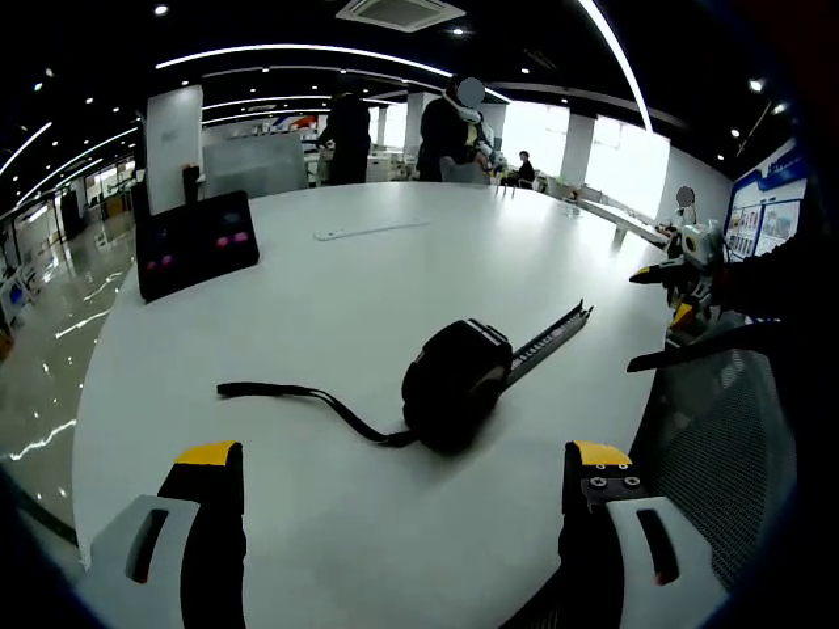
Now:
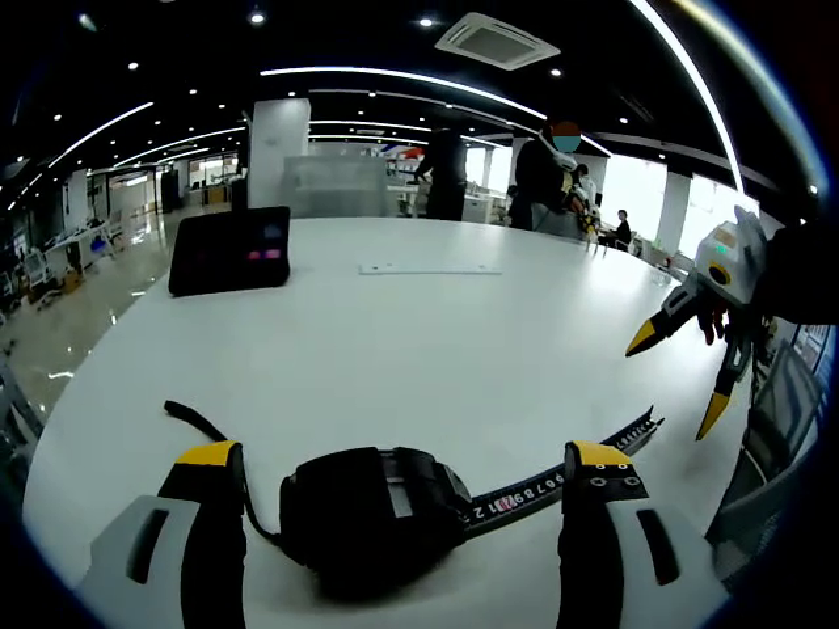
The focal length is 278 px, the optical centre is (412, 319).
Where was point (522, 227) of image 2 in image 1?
[434, 180]
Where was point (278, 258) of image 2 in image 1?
[247, 240]
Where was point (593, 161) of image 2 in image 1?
[491, 109]
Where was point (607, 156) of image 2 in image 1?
[507, 103]
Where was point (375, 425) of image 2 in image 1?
[401, 344]
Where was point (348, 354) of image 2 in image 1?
[349, 304]
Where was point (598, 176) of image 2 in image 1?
[497, 122]
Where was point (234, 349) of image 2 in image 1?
[246, 326]
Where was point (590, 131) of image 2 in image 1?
[490, 82]
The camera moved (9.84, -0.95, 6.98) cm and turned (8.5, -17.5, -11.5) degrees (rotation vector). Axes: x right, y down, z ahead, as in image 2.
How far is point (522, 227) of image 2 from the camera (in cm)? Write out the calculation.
Same point in image 1: (434, 180)
Lens distortion: too large to triangulate
Depth ≈ 137.9 cm
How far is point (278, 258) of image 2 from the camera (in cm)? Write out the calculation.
Same point in image 1: (247, 240)
Lens distortion: too large to triangulate
Depth ≈ 42.0 cm
